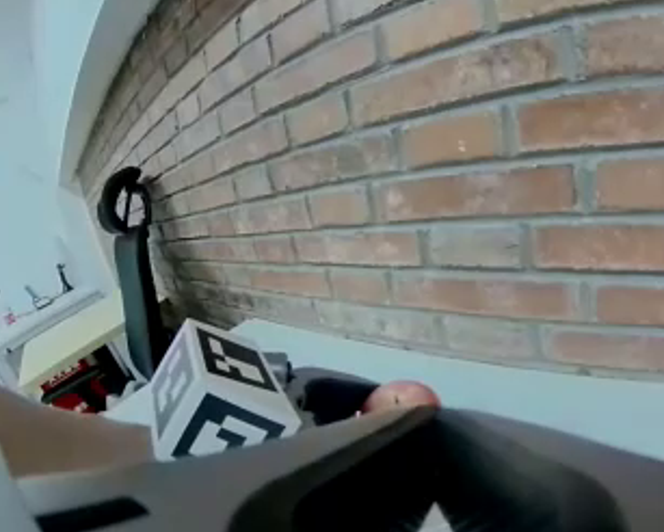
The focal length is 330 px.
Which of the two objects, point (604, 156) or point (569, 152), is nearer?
point (604, 156)

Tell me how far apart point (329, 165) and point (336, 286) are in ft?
0.593

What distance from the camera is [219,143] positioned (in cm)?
58.5

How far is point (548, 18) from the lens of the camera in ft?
0.592

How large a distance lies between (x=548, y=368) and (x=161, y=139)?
35.28 inches

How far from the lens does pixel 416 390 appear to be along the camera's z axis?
0.275m

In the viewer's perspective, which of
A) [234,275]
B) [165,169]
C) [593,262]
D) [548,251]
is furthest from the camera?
[165,169]

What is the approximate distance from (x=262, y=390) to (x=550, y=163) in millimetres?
280

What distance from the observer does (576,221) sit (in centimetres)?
22.7

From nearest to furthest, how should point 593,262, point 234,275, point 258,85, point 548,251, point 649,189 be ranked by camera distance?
point 649,189 → point 593,262 → point 548,251 → point 258,85 → point 234,275

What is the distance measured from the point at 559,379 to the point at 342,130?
15.02 inches

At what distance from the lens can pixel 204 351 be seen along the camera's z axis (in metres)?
0.210

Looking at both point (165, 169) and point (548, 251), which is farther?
point (165, 169)

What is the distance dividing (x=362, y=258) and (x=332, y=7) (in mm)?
308

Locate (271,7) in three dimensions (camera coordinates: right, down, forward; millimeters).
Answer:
(-104, -333, 384)

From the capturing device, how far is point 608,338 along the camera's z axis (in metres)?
0.239

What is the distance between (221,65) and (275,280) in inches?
14.58

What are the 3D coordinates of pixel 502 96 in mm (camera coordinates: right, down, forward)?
(138, -150, 234)

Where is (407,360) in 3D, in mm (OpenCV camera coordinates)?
(97, 129, 432)

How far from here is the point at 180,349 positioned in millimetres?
220

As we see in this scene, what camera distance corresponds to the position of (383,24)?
0.288 metres

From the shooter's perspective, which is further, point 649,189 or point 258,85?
point 258,85

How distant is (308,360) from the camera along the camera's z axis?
1.714 ft
